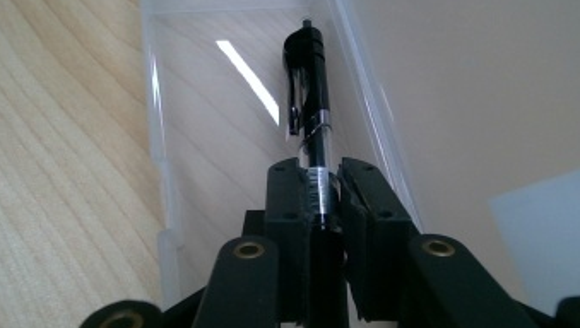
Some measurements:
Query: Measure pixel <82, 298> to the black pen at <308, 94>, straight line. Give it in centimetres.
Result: 9.1
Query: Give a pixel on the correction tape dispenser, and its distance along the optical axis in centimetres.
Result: Not in frame.
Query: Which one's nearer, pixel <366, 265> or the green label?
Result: Not found.
